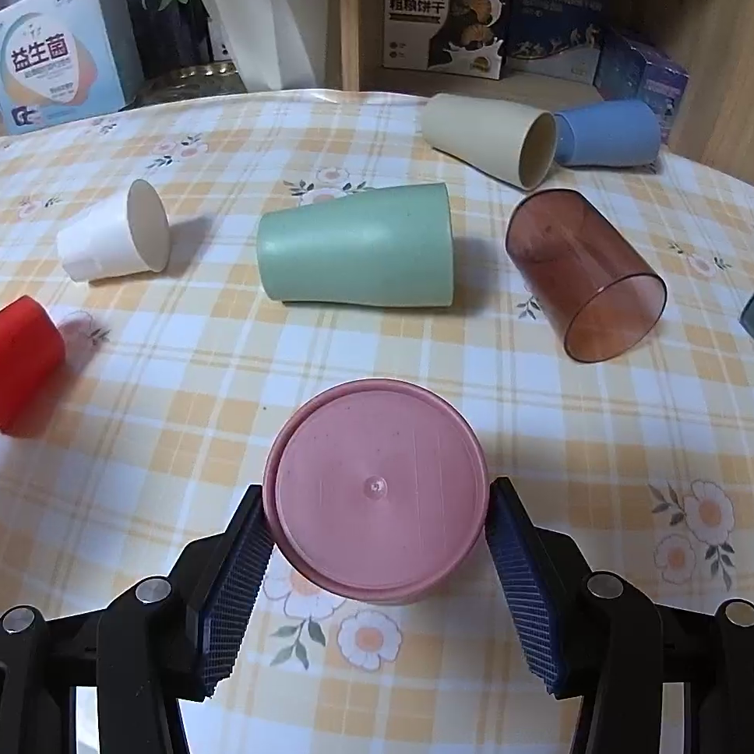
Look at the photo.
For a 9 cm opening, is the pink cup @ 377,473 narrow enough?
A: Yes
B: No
A
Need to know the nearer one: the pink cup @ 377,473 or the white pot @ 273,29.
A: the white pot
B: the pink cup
B
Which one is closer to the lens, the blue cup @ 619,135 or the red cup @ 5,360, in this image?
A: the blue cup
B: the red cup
B
